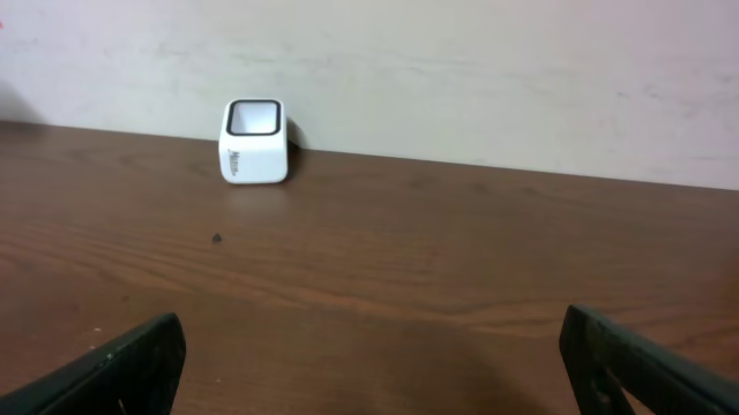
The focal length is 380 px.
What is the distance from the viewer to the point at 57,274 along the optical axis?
1.130 ft

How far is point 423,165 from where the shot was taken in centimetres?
58.8

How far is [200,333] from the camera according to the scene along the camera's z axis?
11.71 inches

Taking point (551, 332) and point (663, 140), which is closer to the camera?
point (551, 332)

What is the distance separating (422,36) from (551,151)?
252 millimetres

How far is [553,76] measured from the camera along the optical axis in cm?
49.8

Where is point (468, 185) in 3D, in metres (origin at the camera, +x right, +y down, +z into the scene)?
(0.146, -0.030, 0.537)

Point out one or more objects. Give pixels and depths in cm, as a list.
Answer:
- pale wall [463, 69]: 51.2 cm
- scanner [255, 141]: 47.3 cm

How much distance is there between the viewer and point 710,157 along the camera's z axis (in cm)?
51.9

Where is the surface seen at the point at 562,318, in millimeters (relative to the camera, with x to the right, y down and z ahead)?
(174, 100, 329)

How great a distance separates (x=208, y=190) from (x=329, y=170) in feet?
0.561

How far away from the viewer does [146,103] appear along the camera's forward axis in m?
0.616

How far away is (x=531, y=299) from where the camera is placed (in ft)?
1.143

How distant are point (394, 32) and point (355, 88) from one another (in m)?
0.093

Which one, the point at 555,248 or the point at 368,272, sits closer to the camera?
the point at 368,272

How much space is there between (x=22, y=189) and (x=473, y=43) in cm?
61.3

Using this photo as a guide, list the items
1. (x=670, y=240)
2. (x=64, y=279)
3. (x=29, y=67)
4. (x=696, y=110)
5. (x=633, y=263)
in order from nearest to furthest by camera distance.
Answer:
1. (x=64, y=279)
2. (x=633, y=263)
3. (x=670, y=240)
4. (x=696, y=110)
5. (x=29, y=67)

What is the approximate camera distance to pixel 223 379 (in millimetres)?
264
